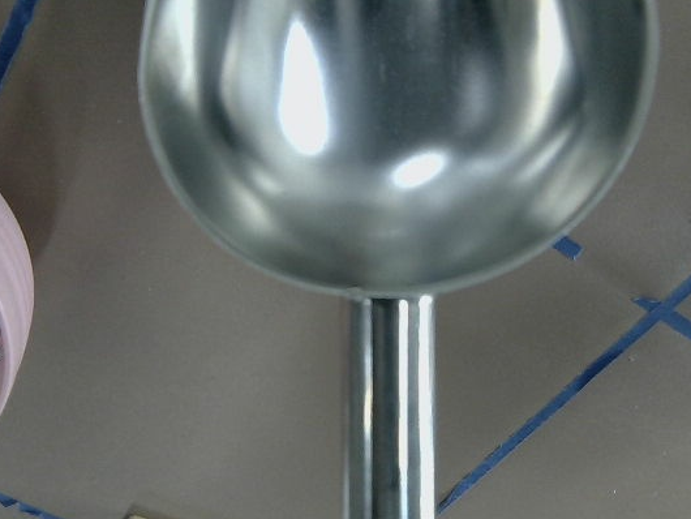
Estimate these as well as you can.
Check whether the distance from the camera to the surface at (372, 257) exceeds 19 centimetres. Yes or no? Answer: No
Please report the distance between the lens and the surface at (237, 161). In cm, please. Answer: 13.3 centimetres
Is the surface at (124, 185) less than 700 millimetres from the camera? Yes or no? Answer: Yes
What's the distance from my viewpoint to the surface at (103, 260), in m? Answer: 0.356 metres
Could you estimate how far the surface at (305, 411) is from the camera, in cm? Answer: 41.8 centimetres
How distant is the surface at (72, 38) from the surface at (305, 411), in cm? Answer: 27.1 centimetres
